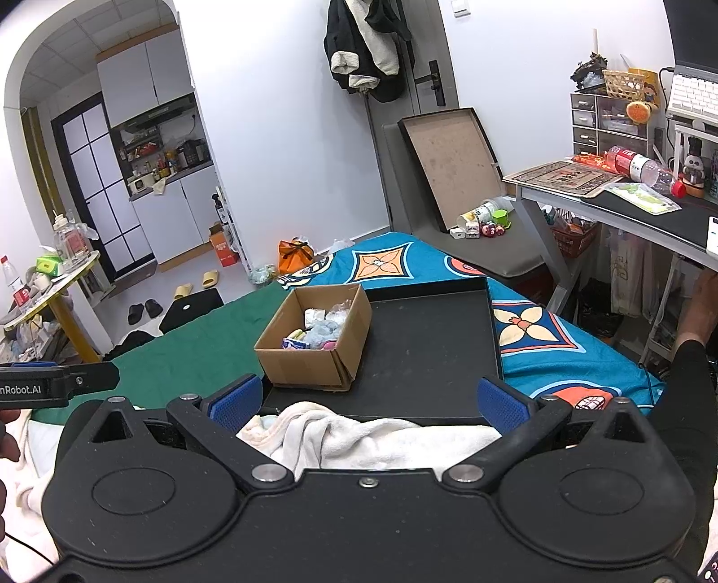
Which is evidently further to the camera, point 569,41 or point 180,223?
point 180,223

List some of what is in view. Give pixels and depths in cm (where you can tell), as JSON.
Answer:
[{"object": "brown cardboard box", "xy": [317, 341]}, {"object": "round table", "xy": [59, 287]}, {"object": "crumpled cream towel", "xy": [359, 437], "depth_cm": 40.2}, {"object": "black tray", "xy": [431, 341], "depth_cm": 61.8}, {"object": "desk", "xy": [628, 202], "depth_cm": 43.0}]

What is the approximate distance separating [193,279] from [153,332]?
0.718 m

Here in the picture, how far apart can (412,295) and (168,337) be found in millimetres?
700

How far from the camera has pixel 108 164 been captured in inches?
93.36

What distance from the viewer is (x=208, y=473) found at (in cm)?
5.2

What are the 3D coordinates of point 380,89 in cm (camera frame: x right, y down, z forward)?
(5.4, -99.2, 139.2)

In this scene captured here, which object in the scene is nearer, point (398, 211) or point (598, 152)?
point (598, 152)

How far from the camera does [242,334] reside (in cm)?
78.2

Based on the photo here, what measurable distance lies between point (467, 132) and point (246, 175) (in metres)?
1.168

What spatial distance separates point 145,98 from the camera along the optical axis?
6.702 ft

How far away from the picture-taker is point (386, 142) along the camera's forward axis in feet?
3.378

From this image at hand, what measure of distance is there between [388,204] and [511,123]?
1177 mm

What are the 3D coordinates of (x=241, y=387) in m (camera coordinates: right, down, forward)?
(-0.044, 0.032, 0.107)

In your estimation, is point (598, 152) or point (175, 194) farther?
point (175, 194)

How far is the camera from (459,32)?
0.947 m

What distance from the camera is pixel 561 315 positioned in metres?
0.914

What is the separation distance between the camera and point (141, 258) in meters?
2.903
